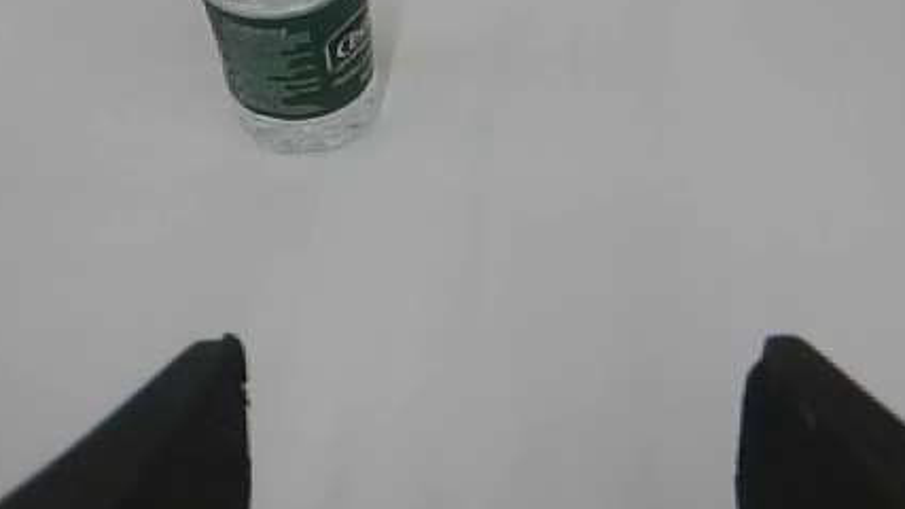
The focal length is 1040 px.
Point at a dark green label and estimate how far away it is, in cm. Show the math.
Location: (297, 66)
Edge pixels: (225, 68), (369, 32)
Apparent size = √((369 − 225)² + (68 − 32)²) = 148 px
Actual size ≈ 5.5 cm
Depth = focal length × actual size ÷ apparent size = 1040 × 5.5 ÷ 148 = 38.6 cm
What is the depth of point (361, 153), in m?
0.424
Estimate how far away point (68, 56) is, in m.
0.453
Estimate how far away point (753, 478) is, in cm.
11.0
